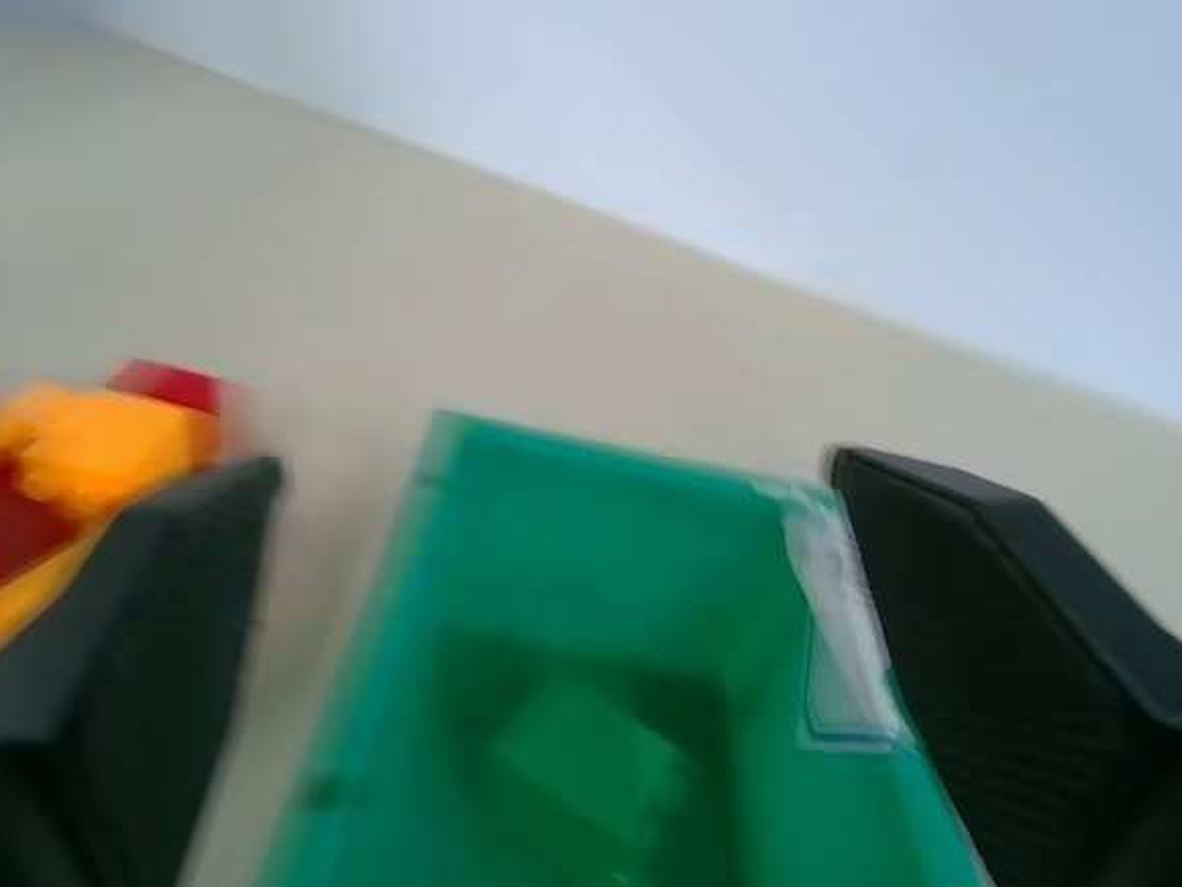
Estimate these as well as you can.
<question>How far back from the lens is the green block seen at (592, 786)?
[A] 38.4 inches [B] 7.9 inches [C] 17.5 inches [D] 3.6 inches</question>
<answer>[B] 7.9 inches</answer>
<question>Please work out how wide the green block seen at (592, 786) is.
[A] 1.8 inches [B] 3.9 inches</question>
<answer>[A] 1.8 inches</answer>
